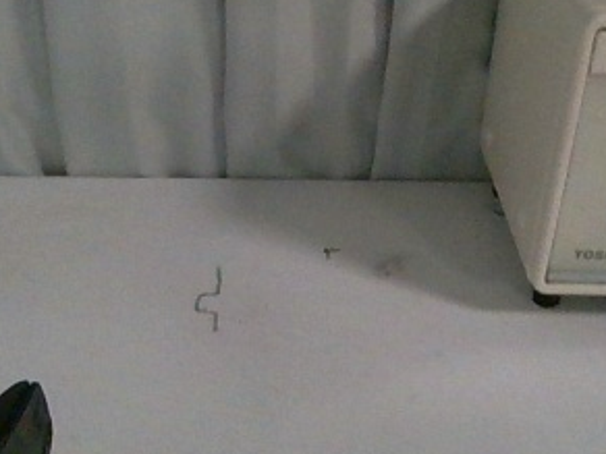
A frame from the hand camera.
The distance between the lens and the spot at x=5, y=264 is 0.570 m.
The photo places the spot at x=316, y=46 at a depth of 0.595 m.
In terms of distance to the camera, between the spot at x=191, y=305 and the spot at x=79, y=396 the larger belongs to the spot at x=191, y=305.
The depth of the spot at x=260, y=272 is 0.571 m.
